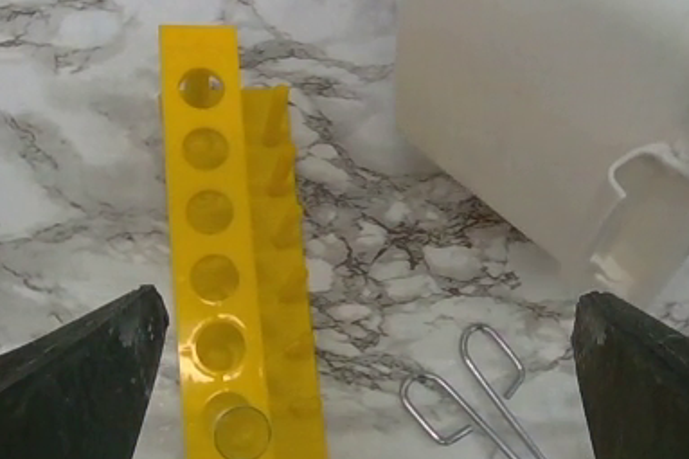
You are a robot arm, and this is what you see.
The yellow holed tube rack at (x=220, y=287), when compared with the bin at (x=666, y=17) in the photo, sits on the left.
The bin at (x=666, y=17) is the target; the vertical direction the yellow holed tube rack at (x=220, y=287) needs to travel in the image is up.
